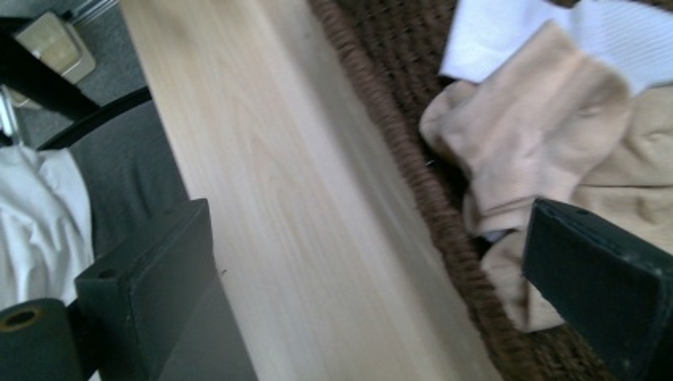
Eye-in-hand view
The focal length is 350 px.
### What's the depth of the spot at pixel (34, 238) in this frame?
about 313 mm

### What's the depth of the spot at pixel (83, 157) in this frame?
about 398 mm

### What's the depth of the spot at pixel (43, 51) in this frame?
about 1138 mm

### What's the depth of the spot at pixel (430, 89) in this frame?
about 255 mm

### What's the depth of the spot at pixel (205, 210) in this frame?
about 91 mm

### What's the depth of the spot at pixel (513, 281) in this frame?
about 208 mm

